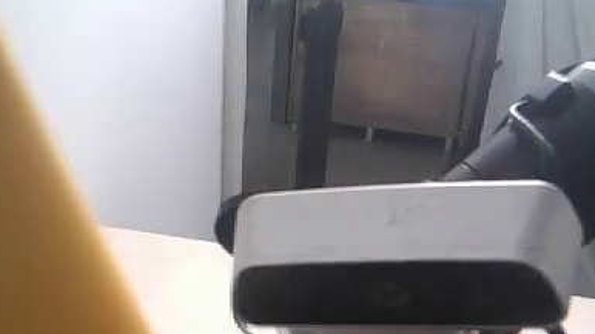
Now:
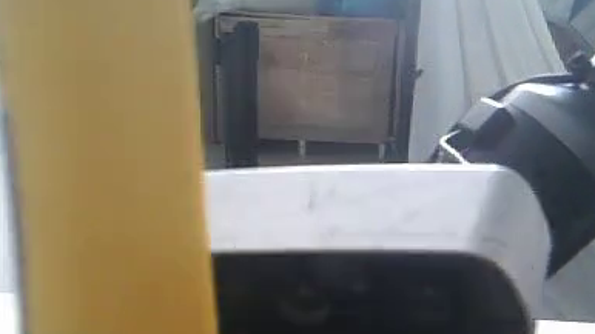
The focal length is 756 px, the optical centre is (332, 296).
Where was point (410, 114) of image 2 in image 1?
[484, 106]
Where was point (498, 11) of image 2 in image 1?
[585, 10]
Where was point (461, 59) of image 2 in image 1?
[542, 55]
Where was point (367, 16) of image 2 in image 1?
[449, 7]
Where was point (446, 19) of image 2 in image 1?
[531, 14]
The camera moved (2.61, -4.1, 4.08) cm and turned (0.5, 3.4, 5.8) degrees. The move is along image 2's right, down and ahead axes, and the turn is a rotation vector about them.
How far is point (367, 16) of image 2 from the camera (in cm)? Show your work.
In image 1: (449, 7)
Lens distortion: small
Without the rotation = (449, 7) rotated by (-0.5, -3.4, -5.8) degrees = (374, 8)
Parallax in y = 8 - 16 = -8 px, too small to triangulate
Depth by eye ~ 310.5 cm
